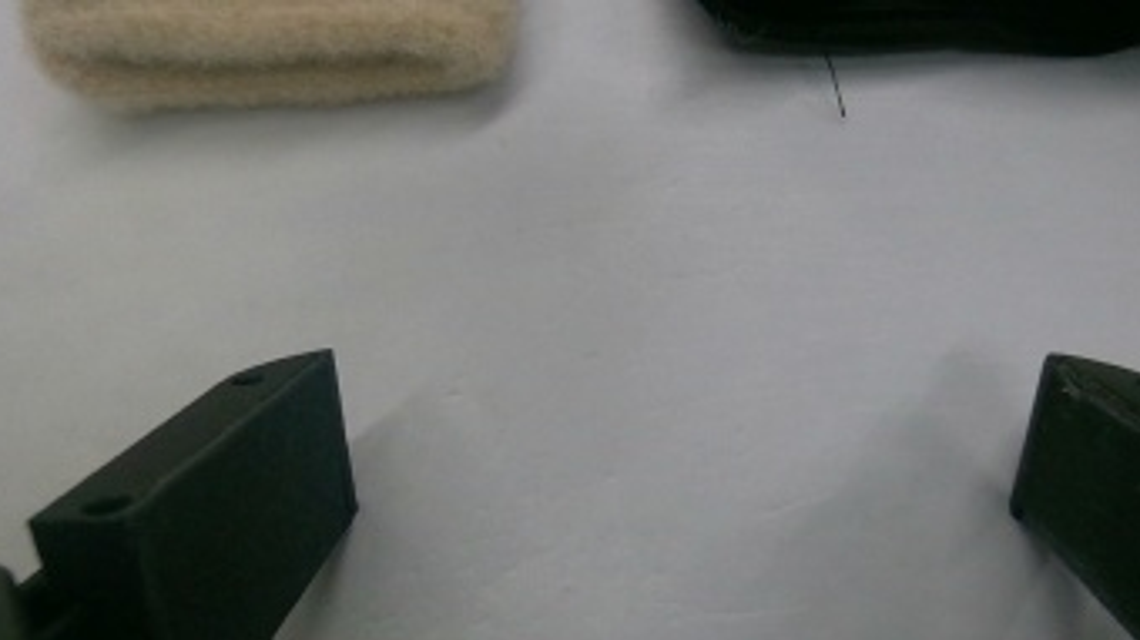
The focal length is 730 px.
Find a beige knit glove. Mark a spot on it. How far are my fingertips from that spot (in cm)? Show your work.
Where the fingertips would meet: at (702, 415), depth ≈ 11.2 cm
Beige knit glove: at (145, 55), depth ≈ 11.0 cm
Forward = object depth - fingertip depth = 11.0 - 11.2 = -0.2 cm
Right of the fingertips ≈ -8.5 cm
Down from the fingertips ≈ -5.5 cm
Total distance = sqrt(forward^2 + right^2 + down^2) = sqrt((-0.2)^2 + (-8.5)^2 + (-5.5)^2) = 10.1 cm
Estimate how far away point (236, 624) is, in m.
0.067
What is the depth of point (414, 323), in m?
0.109
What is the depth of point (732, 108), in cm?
12.9
